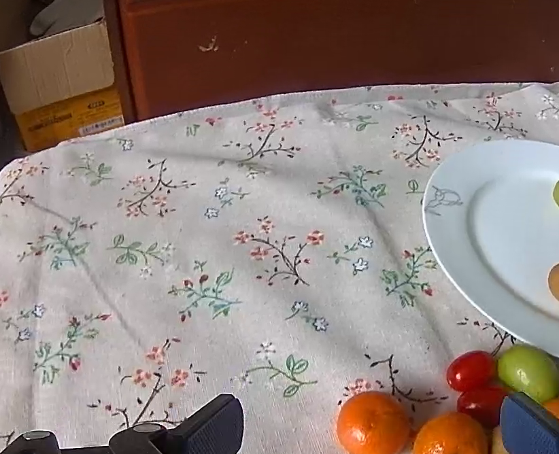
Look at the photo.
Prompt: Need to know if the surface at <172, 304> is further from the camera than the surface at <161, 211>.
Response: No

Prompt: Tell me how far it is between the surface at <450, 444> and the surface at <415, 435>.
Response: 3.4 cm

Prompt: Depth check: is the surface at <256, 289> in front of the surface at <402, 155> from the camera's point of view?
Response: Yes

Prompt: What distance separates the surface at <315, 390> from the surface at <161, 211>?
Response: 16.4 cm

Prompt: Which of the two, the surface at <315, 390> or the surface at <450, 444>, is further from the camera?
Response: The surface at <315, 390>

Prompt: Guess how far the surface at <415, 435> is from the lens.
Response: 21.5 cm

